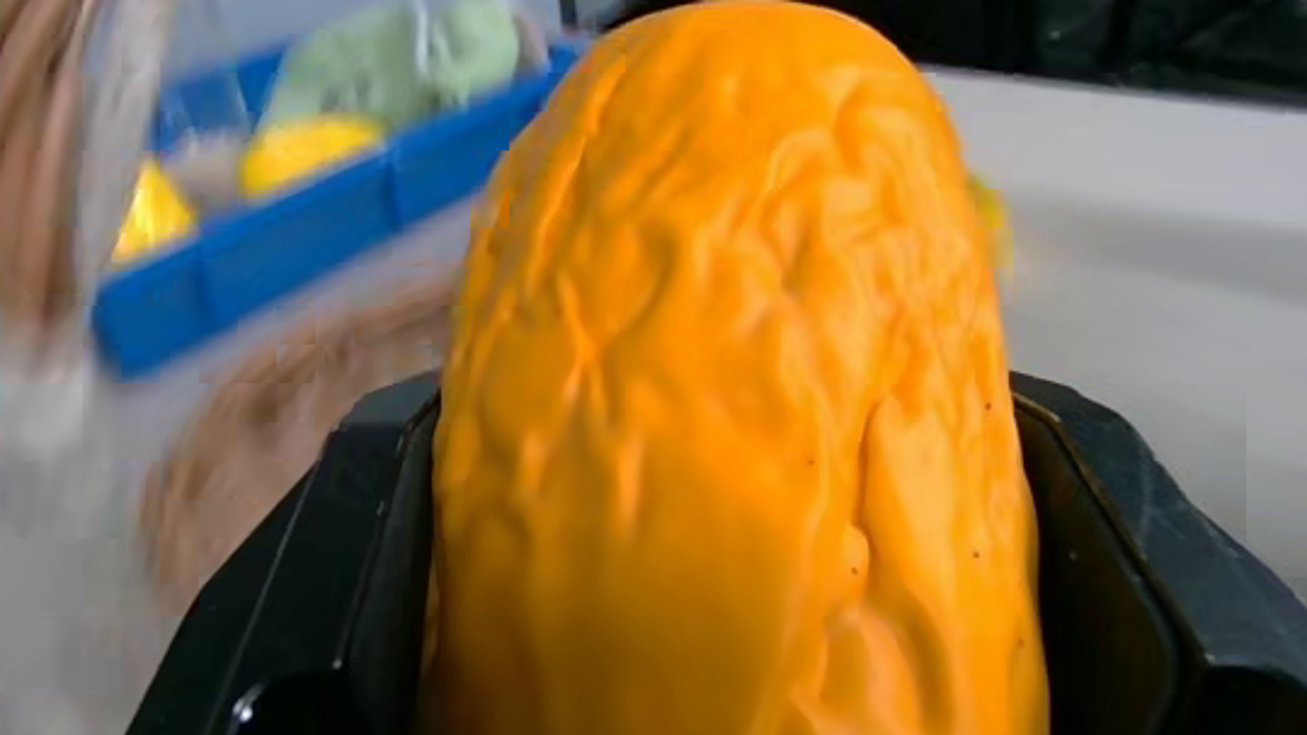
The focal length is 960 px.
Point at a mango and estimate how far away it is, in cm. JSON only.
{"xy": [735, 466], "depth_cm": 6.2}
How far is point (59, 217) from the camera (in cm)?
11.4
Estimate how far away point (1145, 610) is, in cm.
6.1
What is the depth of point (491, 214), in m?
0.09
